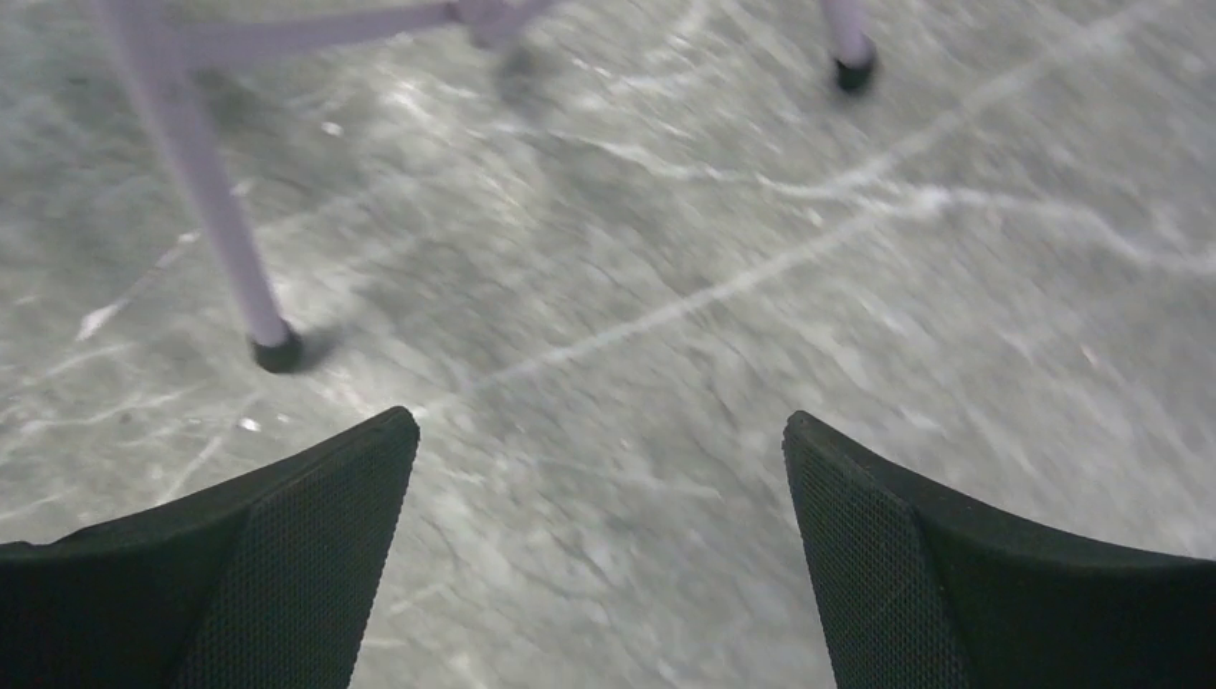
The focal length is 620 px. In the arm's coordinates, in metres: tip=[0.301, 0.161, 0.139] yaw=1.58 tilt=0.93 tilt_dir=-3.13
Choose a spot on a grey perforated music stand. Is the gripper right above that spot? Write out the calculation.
Grey perforated music stand: pixel (162, 50)
Where the gripper would land: (609, 401)
Offset right in the image ≈ -0.102 m
Offset up in the image ≈ 0.088 m
Image right, in the arm's axes = (cos(yaw), sin(yaw)) = (cos(1.58), sin(1.58)) = (-0.009, 1.000)
Image up, in the arm's axes = (-sin(yaw), cos(yaw)) = (-1.000, -0.009)
Move = offset right × image right + offset up × image up = -0.102 × (-0.009, 1.000) + 0.088 × (-1.000, -0.009) = (-0.087, -0.103) m
New position = tip + move = (0.301, 0.161) + (-0.087, -0.103) = (0.214, 0.058) m
Length of the move = √((-0.087)² + (-0.103)²) = 0.135 m
Lined up (within 0.02 m)? 0.135 ≥ 0.02, so no
